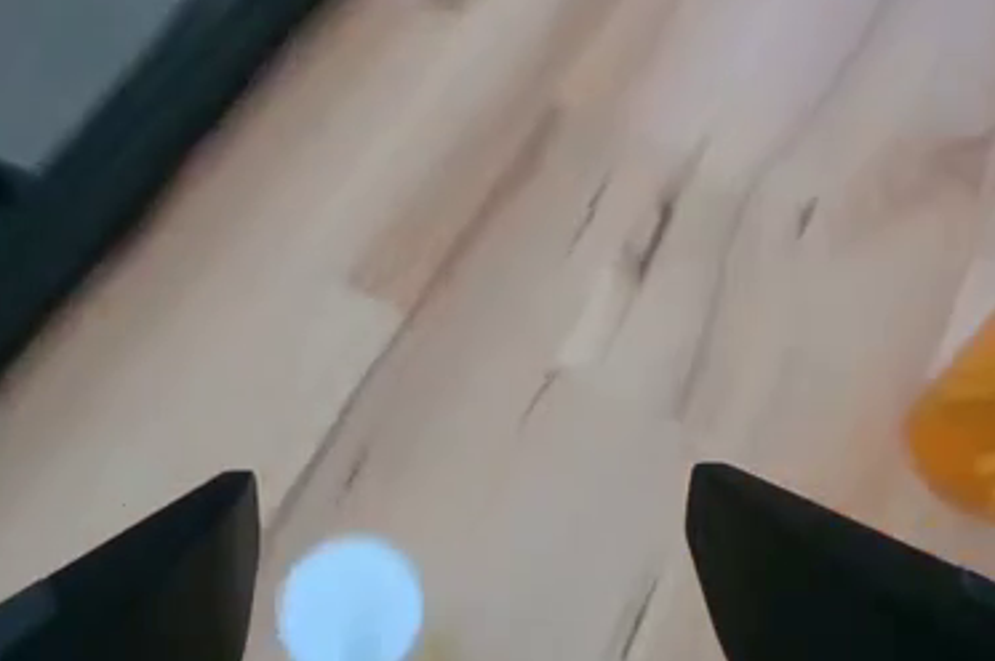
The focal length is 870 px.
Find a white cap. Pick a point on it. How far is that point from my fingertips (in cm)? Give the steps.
Where the fingertips would meet: pixel (470, 506), depth ≈ 11.0 cm
White cap: pixel (348, 603), depth ≈ 15.4 cm
Ahead = object depth - fingertip depth = 15.4 - 11.0 = 4.4 cm
Right of the fingertips ≈ -1.8 cm
Down from the fingertips ≈ 2.5 cm
Straight-line distance = √(ahead² + right² + down²) = √(4.4² + (-1.8)² + 2.5²) = 5.4 cm
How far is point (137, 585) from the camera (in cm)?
7.3
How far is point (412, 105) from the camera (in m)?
0.29
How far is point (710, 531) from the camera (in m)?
0.10
